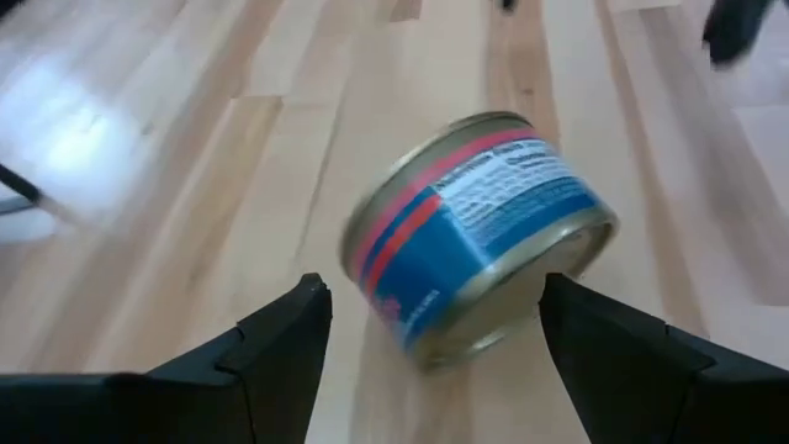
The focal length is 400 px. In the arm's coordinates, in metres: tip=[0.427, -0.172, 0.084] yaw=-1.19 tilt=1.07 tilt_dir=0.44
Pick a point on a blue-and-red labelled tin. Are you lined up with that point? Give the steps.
Blue-and-red labelled tin: pixel (481, 220)
Going straight down, the gripper lands at: (435, 295)
Offset right in the image ≈ 0.013 m
Offset up in the image ≈ 0.012 m
Image right, in the arm's axes = (cos(yaw), sin(yaw)) = (cos(-1.19), sin(-1.19)) = (0.372, -0.928)
Image up, in the arm's axes = (-sin(yaw), cos(yaw)) = (0.928, 0.372)
Move = offset right * image right + offset up * image up = 0.013 * (0.372, -0.928) + 0.012 * (0.928, 0.372) = (0.016, -0.008) m
Goal = tip + move = (0.427, -0.172) + (0.016, -0.008) = (0.443, -0.180) m
Length of the move = sqrt(0.016^2 + (-0.008)^2) = 0.018 m
Lined up (within 0.02 m)? 0.018 < 0.02, so yes
